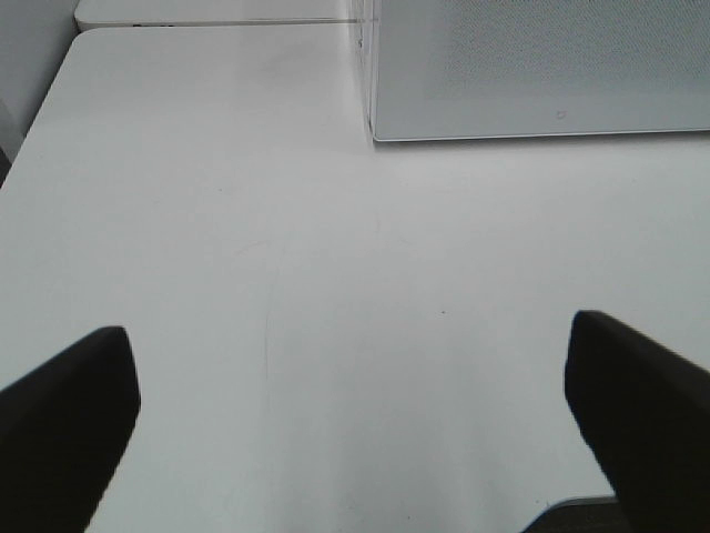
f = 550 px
Question: What's the depth of the spot at 439,46 in this frame? Round it. Say it as you would aloud.
Answer: eighteen inches

Question: Estimate how far from the lens the spot at 476,488 is. Round it. Say it as you would aloud.
Answer: thirteen inches

Question: What is the depth value of the spot at 406,53? Round it. Say it as you would aloud.
Answer: eighteen inches

